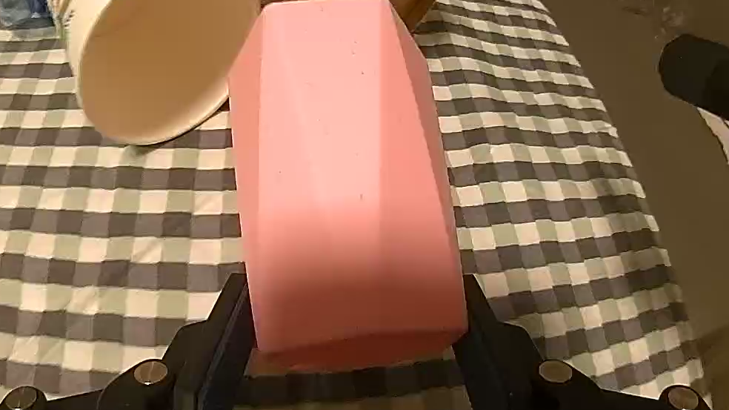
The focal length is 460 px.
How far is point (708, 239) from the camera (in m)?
0.48
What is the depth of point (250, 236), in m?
0.10
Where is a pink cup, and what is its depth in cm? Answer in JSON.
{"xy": [349, 232], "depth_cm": 9.4}
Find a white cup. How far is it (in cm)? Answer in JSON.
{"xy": [151, 21], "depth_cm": 12.9}
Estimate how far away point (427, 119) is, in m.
0.11
